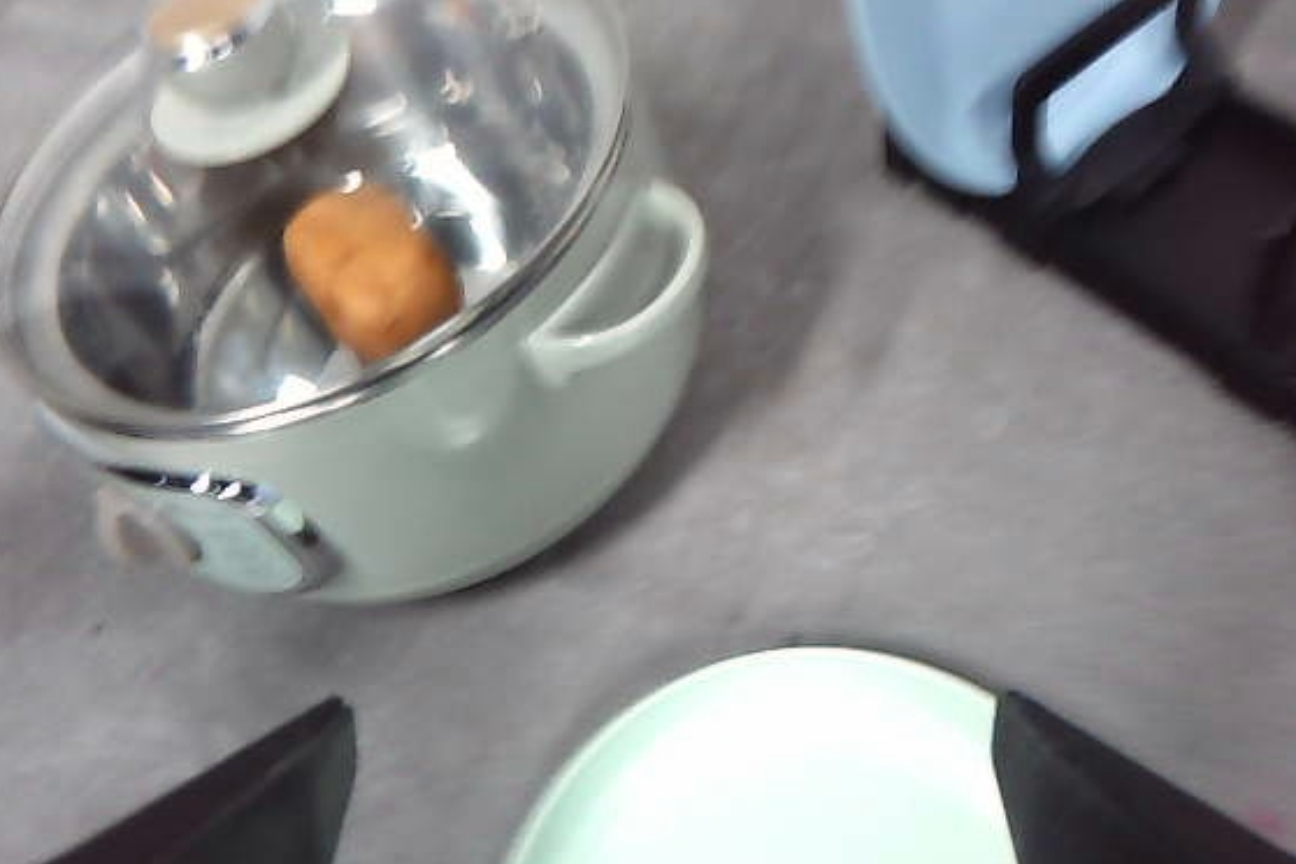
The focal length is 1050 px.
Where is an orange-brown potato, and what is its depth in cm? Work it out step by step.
Pixel: (372, 272)
Edges: (315, 303), (420, 231)
Span in pixels = √((420 - 315)² + (303 - 231)²) = 127 px
True span ≈ 4.9 cm
Distance from the camera = focal length × true span / span in pixels = 1050 × 4.9 / 127 = 40.5 cm
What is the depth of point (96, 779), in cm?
41.3
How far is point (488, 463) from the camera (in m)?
0.347
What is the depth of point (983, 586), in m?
0.379
